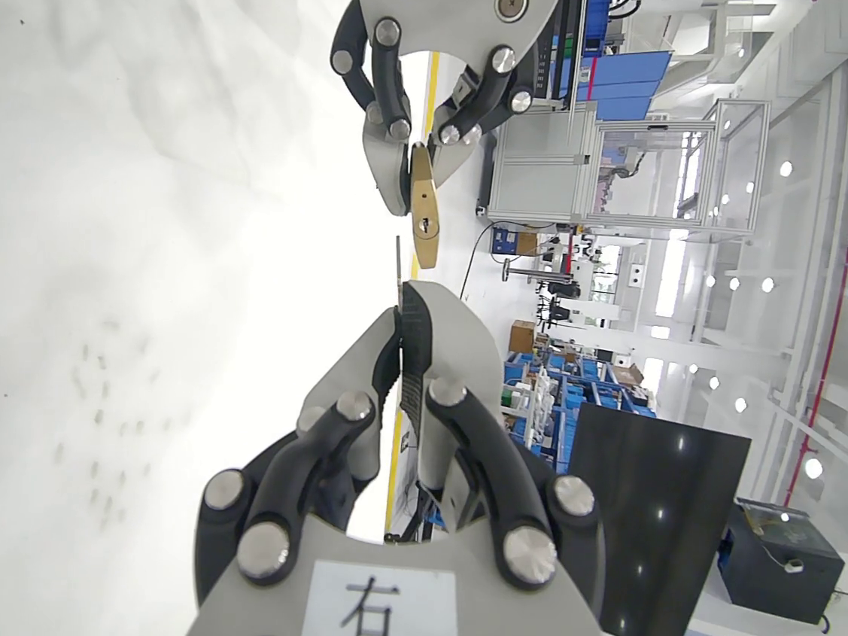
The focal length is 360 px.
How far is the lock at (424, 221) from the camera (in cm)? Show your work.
Real size ~ 5.6 cm
Edges: (419, 143), (428, 267)
Size in the image = sqrt((428 - 419)**2 + (267 - 143)**2) = 124 px
Distance from the camera = focal length * real size / size in the image = 360 * 5.6 / 124 = 16.3 cm
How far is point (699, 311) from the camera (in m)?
5.900
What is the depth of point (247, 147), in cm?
24.2
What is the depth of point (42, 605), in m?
0.168
